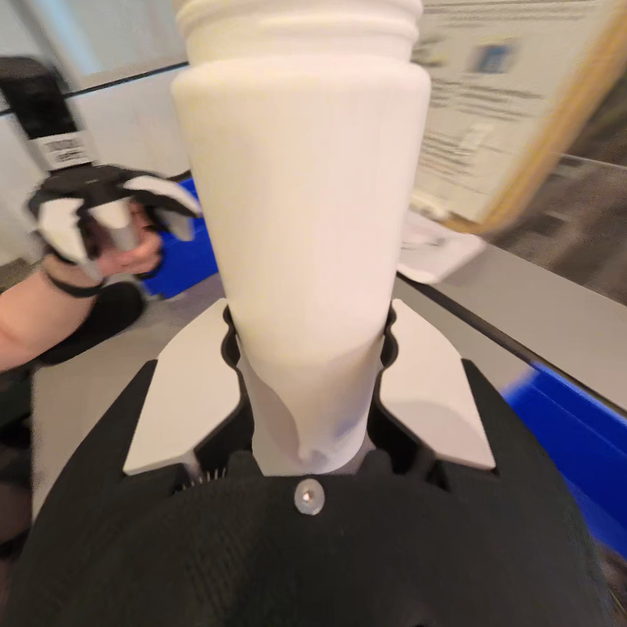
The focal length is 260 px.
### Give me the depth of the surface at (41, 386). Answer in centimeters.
41.7 centimeters

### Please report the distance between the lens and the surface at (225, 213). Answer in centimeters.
7.0 centimeters

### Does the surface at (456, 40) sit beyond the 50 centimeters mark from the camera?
no

